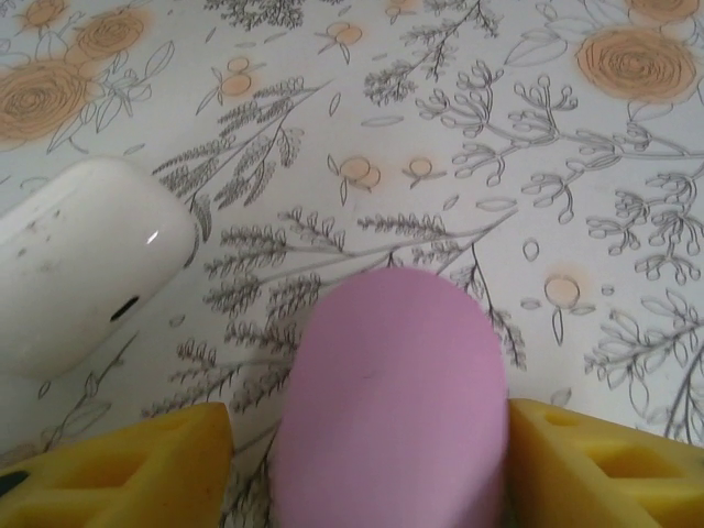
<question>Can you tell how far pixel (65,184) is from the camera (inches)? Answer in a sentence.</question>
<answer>I'd say 4.4 in.</answer>
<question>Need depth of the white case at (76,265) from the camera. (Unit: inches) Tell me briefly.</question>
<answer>Around 4.0 in.</answer>
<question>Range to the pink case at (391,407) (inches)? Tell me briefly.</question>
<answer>2.7 in from the camera.</answer>
